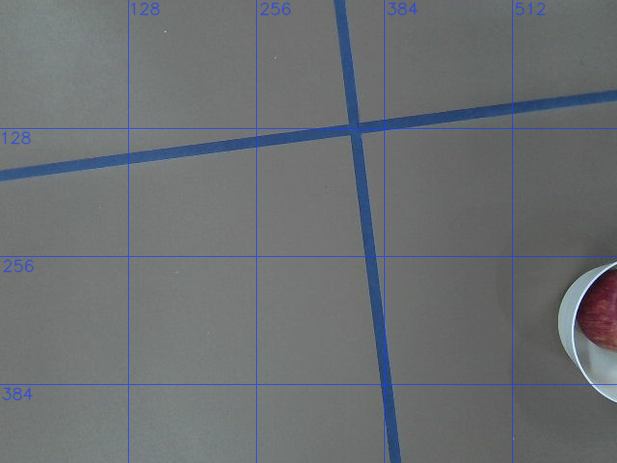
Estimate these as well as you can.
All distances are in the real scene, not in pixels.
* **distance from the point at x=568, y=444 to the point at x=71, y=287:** 0.462 m
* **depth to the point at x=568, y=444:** 0.410 m
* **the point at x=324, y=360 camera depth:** 0.415 m
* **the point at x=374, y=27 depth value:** 0.414 m
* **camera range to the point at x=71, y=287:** 0.423 m
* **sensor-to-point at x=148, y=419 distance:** 0.419 m
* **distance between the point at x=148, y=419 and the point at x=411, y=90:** 0.373 m
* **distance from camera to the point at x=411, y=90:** 0.411 m
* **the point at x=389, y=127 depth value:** 0.412 m
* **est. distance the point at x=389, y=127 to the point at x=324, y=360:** 0.212 m
